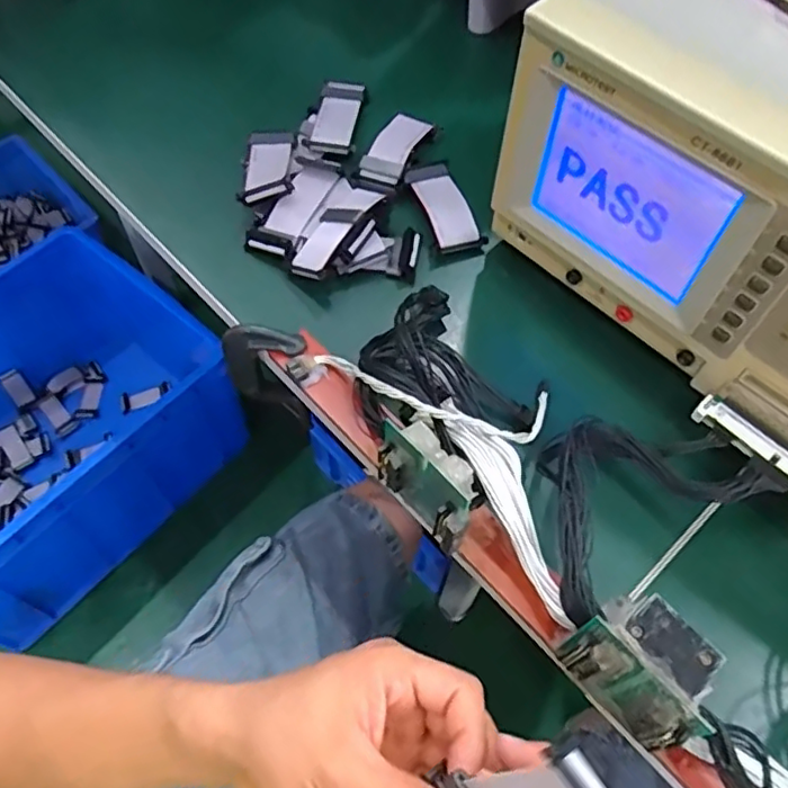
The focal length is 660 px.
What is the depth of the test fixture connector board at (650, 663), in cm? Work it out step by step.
Opposite edges: (593, 617), (712, 731)
Actual span ≈ 7.9 cm
Apparent span = √((712 - 593)² + (731 - 617)²) = 165 px
Depth = focal length × actual span / apparent span = 660 × 7.9 / 165 = 31.6 cm
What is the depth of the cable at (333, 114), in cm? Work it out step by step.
Opposite edges: (346, 83), (327, 153)
Actual span ≈ 6.3 cm
Apparent span = √((346 - 327)² + (153 - 83)²) = 73 px
Depth = focal length × actual span / apparent span = 660 × 6.3 / 73 = 57.0 cm
